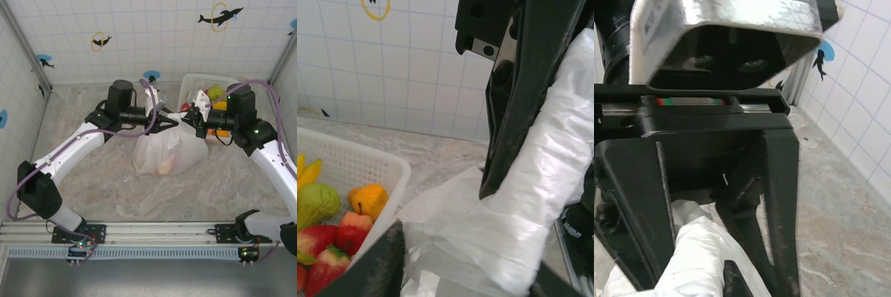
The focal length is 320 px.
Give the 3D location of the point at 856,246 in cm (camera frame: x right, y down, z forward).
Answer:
(19.8, 17.1, 57.0)

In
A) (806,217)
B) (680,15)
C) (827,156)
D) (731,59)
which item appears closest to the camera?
(680,15)

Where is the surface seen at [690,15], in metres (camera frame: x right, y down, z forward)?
(-0.013, -0.031, 0.076)

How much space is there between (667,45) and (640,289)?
0.091 meters

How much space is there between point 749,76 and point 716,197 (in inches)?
3.25

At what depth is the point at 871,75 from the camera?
0.711m

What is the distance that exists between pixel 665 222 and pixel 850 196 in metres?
0.617

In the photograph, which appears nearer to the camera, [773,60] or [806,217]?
[773,60]

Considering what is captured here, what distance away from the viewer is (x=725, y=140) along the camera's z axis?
0.457ft

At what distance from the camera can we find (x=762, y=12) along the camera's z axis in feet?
0.268

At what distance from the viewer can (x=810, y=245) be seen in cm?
55.1

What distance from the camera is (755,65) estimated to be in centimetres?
10.6

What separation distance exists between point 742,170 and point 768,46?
2.98 inches

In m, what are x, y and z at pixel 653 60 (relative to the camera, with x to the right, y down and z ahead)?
(-0.027, -0.027, 0.096)

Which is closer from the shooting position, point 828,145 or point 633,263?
point 633,263

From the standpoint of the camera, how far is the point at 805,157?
742 mm

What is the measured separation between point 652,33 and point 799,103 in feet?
2.914

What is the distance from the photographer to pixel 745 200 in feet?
0.529

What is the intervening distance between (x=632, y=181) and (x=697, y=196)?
6.5 cm

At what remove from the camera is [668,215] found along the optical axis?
108mm

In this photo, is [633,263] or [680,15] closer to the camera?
[680,15]

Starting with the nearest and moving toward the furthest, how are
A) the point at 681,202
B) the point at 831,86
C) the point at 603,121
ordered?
the point at 603,121 < the point at 681,202 < the point at 831,86

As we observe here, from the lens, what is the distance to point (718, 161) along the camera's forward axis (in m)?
0.153
